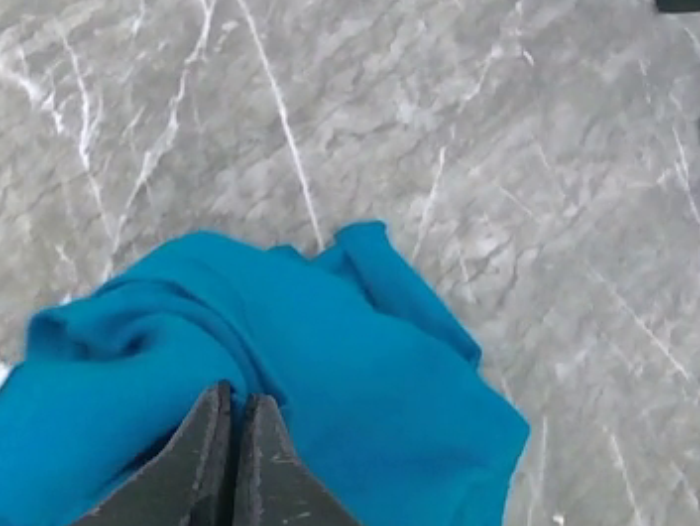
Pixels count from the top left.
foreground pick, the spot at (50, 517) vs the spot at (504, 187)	The spot at (50, 517).
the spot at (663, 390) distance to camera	44.1 centimeters.
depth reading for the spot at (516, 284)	43.3 centimeters.
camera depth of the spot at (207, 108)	40.8 centimeters.
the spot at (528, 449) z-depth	40.9 centimeters.
